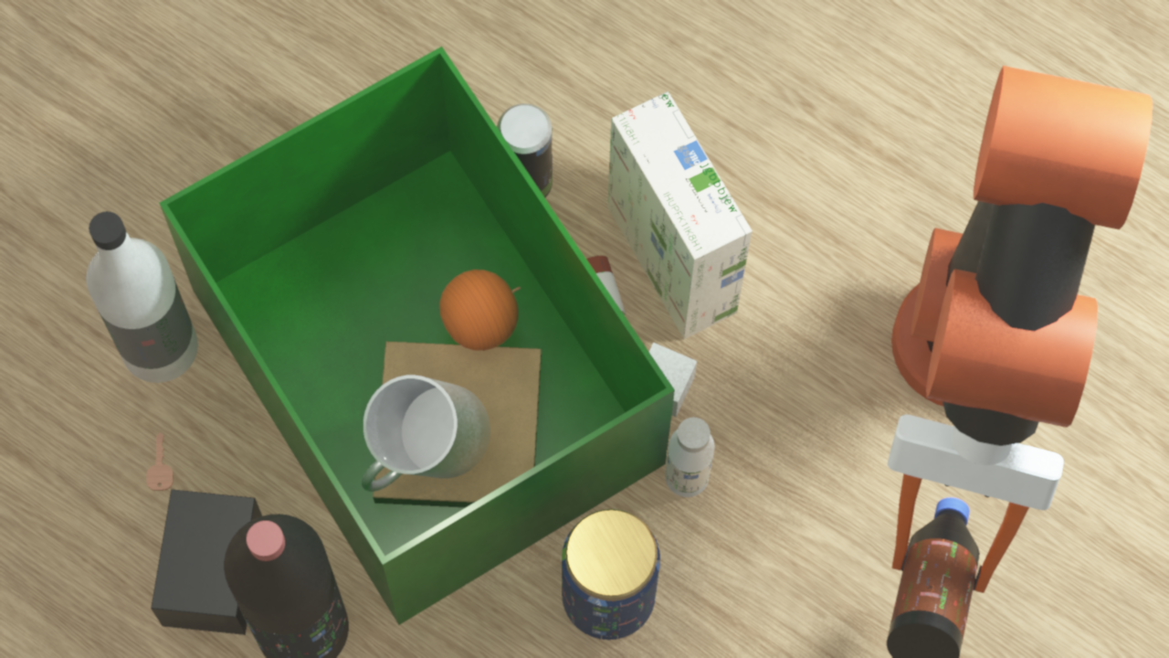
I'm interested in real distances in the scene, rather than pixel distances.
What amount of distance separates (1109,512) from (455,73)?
754 millimetres

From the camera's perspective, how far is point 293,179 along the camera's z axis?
2350 mm

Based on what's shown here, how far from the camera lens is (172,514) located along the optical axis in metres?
2.29

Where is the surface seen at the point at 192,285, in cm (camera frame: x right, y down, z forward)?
(-38.5, -4.3, 242.0)

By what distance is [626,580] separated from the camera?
2.19 metres

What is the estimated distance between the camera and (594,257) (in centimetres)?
243.0

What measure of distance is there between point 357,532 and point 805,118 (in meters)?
0.67

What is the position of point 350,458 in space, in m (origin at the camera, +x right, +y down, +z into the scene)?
(-0.227, 0.125, 2.386)

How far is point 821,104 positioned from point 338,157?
509mm

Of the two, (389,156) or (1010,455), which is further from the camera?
(389,156)

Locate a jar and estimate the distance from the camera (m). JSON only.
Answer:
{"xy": [609, 574], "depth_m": 2.193}

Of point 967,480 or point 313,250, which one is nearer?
point 967,480

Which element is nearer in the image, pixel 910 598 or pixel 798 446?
pixel 910 598

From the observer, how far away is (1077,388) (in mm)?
1900

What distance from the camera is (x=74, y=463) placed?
7.827 ft

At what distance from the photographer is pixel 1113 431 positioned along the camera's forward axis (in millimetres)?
2405

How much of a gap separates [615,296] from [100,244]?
0.53 m

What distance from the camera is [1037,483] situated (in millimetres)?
2019
